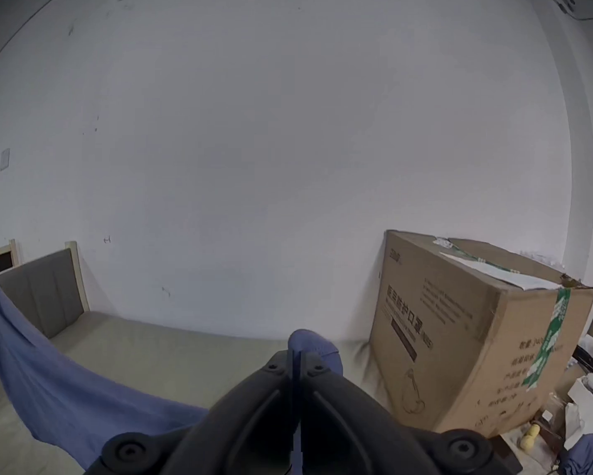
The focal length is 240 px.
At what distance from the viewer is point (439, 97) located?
765 mm

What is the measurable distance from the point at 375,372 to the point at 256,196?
2.613 ft

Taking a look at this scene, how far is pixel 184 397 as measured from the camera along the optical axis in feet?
1.85

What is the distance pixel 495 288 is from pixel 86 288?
1.65 meters

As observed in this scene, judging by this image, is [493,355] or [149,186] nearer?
[493,355]

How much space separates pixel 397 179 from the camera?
2.772 ft

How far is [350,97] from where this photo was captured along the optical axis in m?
0.79

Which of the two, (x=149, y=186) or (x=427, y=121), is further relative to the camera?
(x=149, y=186)

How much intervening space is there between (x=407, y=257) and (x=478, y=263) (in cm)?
24.1

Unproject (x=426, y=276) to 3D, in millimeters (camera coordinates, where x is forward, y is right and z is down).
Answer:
(566, 347, 100)

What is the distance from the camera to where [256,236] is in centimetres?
89.5

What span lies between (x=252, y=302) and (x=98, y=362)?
69.4 centimetres

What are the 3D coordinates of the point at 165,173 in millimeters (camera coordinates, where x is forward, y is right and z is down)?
(853, -533, -270)

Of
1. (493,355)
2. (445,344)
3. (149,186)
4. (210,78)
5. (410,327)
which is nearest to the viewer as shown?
(493,355)

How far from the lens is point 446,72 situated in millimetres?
737

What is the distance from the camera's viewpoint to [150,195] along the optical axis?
86.9 centimetres

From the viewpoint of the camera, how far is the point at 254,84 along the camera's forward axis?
789 mm

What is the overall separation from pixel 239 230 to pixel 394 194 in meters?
0.61

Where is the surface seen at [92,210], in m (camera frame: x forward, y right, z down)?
(0.878, -1.001, -0.153)

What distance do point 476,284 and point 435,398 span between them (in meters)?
0.28

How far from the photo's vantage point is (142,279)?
93.4 cm

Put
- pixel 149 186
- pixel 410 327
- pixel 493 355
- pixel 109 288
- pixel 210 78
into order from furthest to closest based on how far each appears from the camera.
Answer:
pixel 109 288 > pixel 149 186 > pixel 210 78 > pixel 410 327 > pixel 493 355
